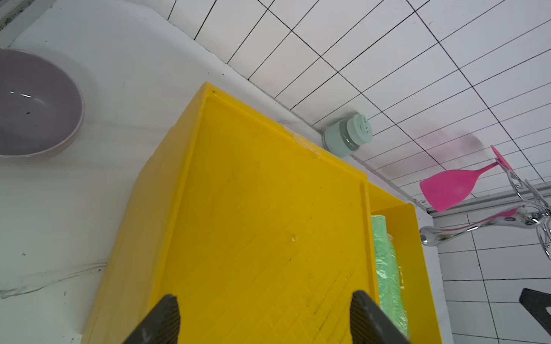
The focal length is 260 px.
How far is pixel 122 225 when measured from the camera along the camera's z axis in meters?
0.297

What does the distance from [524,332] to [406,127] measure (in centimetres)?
57.2

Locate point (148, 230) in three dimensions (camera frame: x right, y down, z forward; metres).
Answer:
(-0.087, 0.037, 0.172)

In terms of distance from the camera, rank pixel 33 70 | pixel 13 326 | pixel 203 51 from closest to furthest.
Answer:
1. pixel 13 326
2. pixel 33 70
3. pixel 203 51

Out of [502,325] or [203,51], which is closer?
[203,51]

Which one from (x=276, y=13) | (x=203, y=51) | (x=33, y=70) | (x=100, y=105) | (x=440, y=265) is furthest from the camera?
(x=440, y=265)

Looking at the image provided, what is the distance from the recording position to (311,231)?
0.220 meters

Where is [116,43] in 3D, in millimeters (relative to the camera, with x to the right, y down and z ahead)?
(-248, -188, 373)

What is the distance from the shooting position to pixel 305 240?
8.40 inches

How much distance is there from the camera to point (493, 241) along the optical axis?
826 mm

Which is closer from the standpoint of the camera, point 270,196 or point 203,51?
point 270,196

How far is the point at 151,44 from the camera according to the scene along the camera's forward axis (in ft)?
1.352

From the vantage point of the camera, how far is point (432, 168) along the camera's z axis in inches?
30.12

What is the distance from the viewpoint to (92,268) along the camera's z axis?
11.27 inches

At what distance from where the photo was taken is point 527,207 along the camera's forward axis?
551 mm

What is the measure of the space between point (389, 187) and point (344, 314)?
64.6 cm

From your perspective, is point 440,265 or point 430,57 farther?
point 440,265

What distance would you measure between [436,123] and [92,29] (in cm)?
70.8

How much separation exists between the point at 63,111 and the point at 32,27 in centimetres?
13.2

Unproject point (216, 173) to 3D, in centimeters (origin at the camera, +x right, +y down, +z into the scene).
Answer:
(-4.1, 0.1, 17.5)

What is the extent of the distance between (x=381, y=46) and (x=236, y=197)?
0.441m

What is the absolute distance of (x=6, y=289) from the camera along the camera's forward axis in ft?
0.784

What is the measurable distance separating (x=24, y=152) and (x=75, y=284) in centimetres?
14.9
